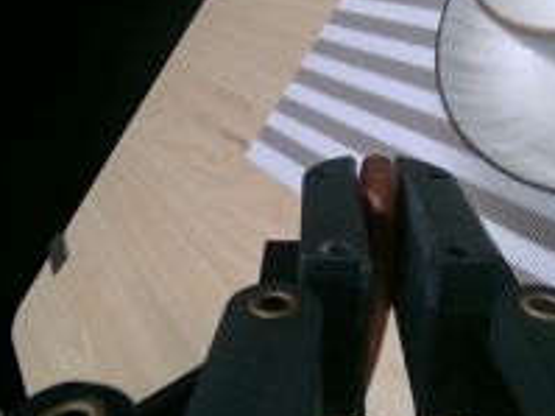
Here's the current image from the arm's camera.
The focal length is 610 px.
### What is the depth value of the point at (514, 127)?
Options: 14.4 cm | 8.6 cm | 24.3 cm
24.3 cm

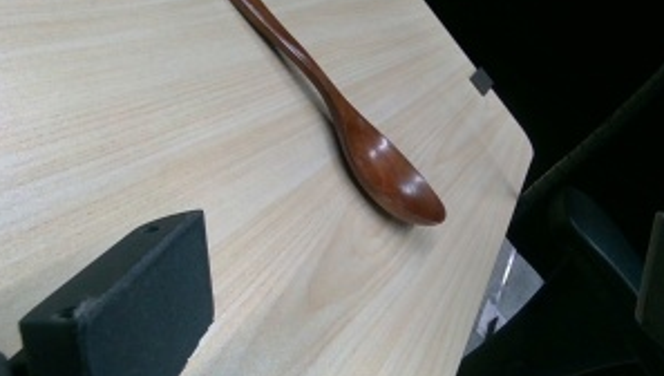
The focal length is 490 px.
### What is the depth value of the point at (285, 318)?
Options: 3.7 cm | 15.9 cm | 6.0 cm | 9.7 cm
15.9 cm

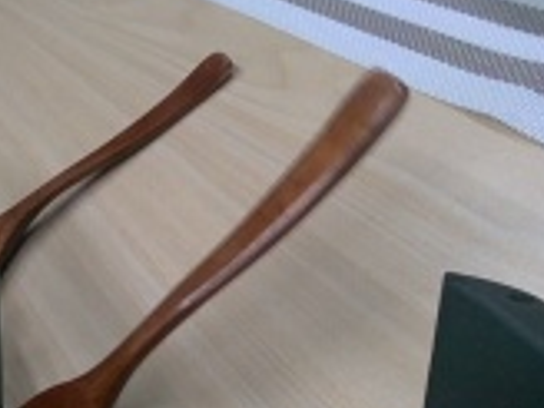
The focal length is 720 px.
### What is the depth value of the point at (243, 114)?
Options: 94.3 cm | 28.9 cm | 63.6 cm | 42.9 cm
28.9 cm

